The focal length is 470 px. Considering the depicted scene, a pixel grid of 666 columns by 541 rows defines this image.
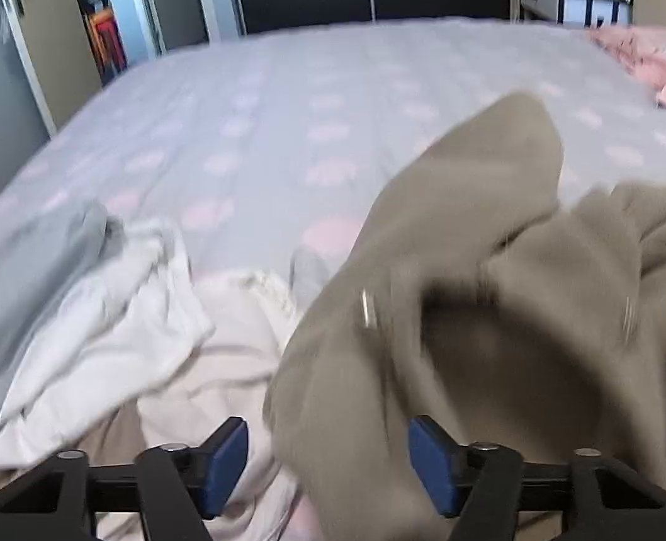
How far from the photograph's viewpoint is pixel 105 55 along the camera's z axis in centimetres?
361.2

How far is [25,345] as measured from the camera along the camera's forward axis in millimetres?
309

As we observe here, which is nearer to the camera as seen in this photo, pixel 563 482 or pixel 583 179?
pixel 563 482

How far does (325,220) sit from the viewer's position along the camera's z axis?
588 mm

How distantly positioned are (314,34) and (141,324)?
1.337 meters

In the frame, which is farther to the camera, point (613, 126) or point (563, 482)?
point (613, 126)

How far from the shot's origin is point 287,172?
0.698 m

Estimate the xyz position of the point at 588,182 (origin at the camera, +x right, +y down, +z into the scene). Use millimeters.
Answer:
(382, -138, 614)

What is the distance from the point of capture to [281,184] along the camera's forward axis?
0.674m

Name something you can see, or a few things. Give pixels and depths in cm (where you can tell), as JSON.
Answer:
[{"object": "open door", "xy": [34, 8], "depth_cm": 165.6}, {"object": "bed", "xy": [304, 102], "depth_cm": 92.5}, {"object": "khaki garment", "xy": [487, 298]}]

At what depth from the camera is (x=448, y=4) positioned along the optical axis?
2.183 meters

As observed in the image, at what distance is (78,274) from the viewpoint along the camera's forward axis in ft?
1.216

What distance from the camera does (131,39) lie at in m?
3.414

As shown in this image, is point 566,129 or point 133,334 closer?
point 133,334

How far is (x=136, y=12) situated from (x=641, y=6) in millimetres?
3599

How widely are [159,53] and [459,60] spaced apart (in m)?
3.316

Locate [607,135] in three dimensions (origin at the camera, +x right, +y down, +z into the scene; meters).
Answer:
(0.512, -0.264, 0.737)

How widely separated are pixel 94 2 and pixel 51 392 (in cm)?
459.1
